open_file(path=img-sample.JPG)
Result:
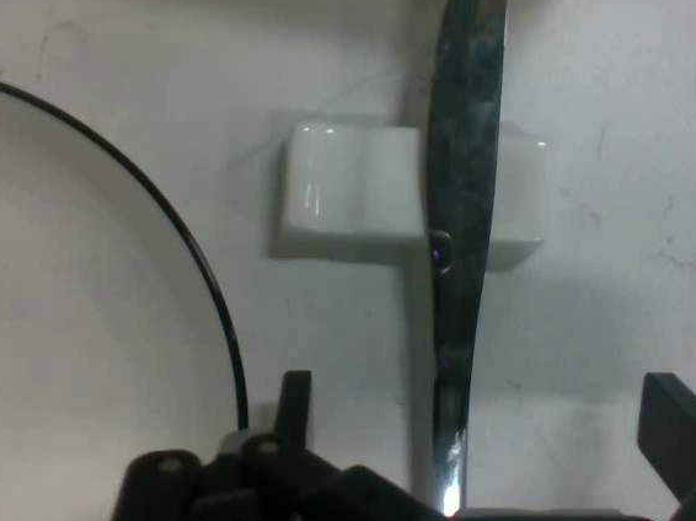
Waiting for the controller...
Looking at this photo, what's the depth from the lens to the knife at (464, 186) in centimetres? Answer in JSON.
{"value_cm": 19.1}
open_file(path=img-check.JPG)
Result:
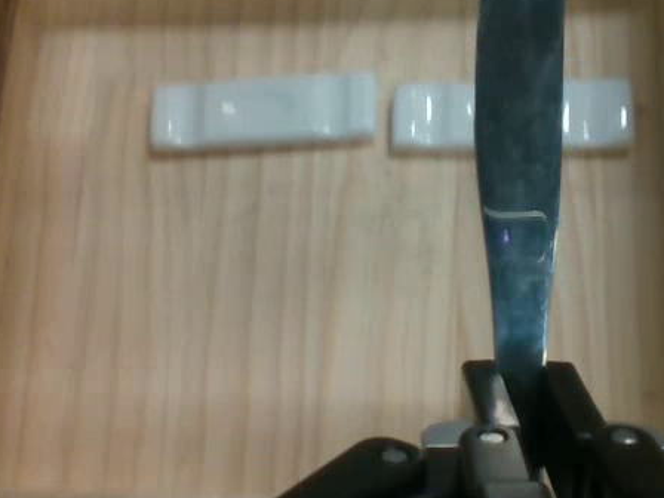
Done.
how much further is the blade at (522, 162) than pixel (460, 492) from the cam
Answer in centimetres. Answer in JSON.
{"value_cm": 3.3}
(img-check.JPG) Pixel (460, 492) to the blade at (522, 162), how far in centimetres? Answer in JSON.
{"value_cm": 6.4}
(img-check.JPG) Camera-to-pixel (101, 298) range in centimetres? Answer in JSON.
{"value_cm": 44.6}
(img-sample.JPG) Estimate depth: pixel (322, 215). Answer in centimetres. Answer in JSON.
{"value_cm": 19.4}
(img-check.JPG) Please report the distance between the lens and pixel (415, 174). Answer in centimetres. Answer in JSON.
{"value_cm": 43.5}
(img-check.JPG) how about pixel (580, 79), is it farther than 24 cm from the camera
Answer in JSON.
{"value": true}
